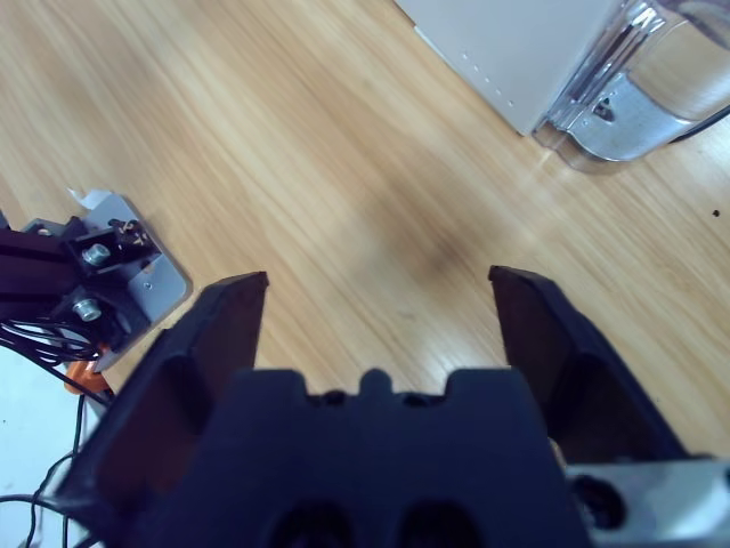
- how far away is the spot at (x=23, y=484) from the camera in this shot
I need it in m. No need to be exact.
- ~0.29 meters
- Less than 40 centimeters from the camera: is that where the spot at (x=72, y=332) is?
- yes
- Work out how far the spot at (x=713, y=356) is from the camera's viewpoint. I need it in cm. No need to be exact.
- ~23 centimeters
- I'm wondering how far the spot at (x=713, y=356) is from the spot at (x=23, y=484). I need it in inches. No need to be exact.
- ~22 inches
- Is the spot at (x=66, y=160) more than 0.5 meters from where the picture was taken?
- no
